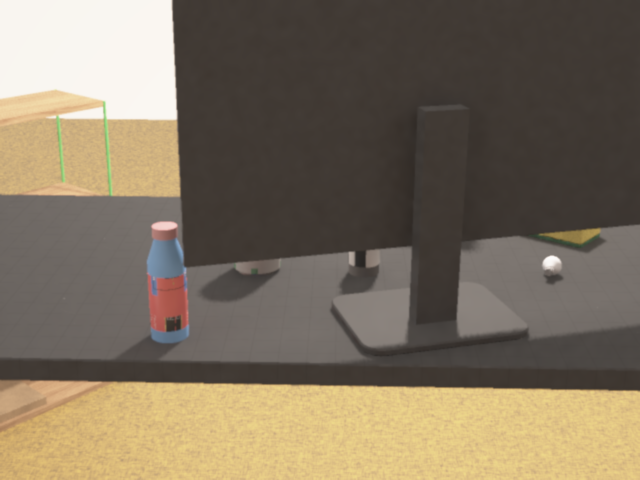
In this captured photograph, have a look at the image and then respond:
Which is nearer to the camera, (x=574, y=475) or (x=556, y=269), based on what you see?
(x=556, y=269)

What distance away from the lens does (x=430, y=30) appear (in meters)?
1.097

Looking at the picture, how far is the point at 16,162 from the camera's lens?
4892 millimetres

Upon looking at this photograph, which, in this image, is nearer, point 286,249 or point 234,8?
point 234,8

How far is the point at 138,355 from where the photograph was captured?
44.51 inches

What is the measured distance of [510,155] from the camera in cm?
118.0

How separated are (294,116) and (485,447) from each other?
154.3 centimetres

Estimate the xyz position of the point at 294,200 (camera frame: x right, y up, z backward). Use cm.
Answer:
(-3.0, 4.6, -112.1)

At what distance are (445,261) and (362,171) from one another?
0.508 ft

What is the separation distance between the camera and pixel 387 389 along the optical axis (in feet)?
8.809

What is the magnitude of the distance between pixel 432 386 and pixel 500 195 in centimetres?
25.7

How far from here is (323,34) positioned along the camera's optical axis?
106.5cm

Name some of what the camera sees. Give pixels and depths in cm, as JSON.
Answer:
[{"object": "bulb", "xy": [552, 266], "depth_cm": 136.0}]

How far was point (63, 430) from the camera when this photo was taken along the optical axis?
246.9 centimetres

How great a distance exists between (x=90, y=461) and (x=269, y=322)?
129.7 centimetres

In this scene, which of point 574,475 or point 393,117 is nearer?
point 393,117

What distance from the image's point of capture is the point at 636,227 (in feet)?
5.175

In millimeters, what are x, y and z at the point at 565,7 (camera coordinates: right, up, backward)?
(291, 276, -1134)
